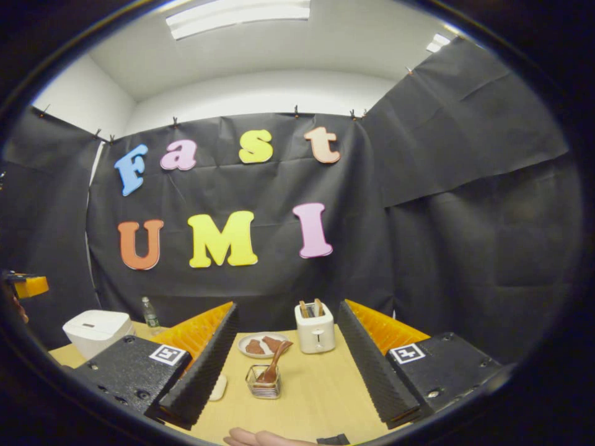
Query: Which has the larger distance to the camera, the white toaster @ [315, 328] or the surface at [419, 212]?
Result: surface at [419, 212]
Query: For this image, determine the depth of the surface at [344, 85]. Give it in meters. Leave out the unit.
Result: 1.679
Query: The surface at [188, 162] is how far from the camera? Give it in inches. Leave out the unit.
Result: 39.5
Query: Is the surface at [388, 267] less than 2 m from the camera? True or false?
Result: true
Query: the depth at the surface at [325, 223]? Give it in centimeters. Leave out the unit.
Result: 102.4
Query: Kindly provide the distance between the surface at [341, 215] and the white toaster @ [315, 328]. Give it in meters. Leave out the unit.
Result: 0.674
